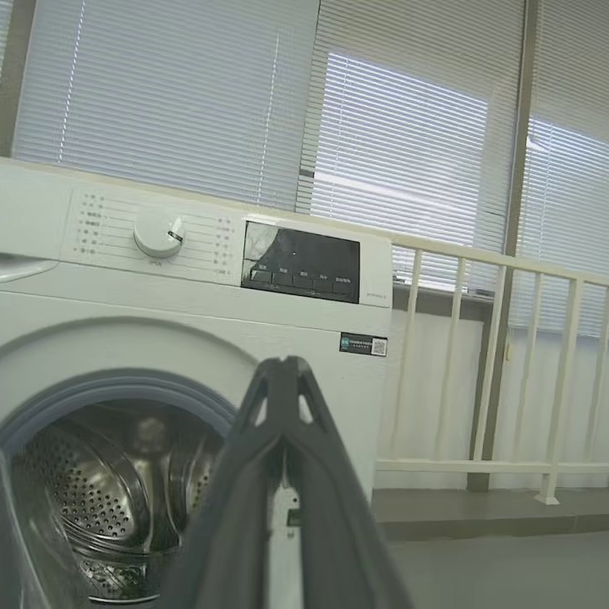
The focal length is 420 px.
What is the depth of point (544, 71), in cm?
153.7
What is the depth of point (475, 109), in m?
1.493
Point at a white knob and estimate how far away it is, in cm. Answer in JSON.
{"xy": [157, 227], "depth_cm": 44.0}
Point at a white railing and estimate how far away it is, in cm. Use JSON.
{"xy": [394, 462], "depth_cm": 134.4}
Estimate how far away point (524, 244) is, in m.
1.532
